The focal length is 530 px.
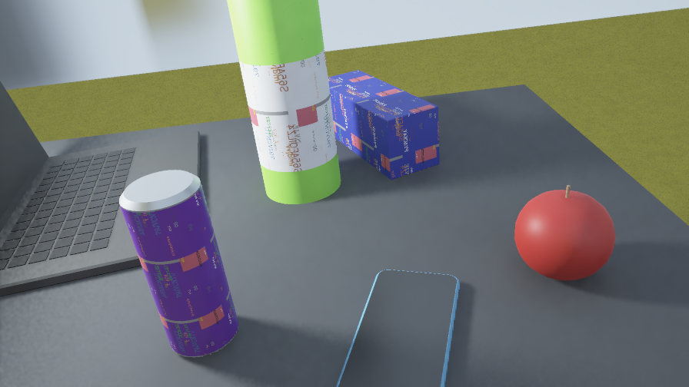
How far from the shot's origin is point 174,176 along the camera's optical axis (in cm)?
36.2

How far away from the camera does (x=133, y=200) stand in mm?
336

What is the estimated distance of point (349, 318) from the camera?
1.366ft

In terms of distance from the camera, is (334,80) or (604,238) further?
(334,80)

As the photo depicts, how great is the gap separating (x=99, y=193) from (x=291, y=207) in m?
0.24

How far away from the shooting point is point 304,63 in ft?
1.70

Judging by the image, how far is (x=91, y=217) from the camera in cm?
58.1

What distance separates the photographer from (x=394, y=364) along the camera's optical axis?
1.181 ft

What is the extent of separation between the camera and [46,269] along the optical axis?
502 millimetres

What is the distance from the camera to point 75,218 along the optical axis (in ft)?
1.91

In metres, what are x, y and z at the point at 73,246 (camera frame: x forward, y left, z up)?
(0.532, 0.271, -0.053)

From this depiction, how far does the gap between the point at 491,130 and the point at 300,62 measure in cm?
30.4

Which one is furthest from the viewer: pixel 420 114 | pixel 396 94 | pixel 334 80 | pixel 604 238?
pixel 334 80

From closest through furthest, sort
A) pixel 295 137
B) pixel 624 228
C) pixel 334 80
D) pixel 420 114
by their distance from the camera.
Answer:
pixel 624 228
pixel 295 137
pixel 420 114
pixel 334 80

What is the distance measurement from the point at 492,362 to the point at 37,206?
53.5 centimetres

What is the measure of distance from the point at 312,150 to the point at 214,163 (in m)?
0.20

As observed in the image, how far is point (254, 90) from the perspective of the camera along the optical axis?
0.53 m

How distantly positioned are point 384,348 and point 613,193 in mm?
309

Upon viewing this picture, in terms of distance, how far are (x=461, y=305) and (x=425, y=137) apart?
0.24 meters

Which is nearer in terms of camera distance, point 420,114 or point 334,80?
point 420,114

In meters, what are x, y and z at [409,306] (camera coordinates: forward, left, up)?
(0.408, -0.050, -0.087)

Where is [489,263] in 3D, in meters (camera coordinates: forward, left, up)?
(0.457, -0.124, -0.060)

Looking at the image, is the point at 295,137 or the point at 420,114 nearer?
the point at 295,137
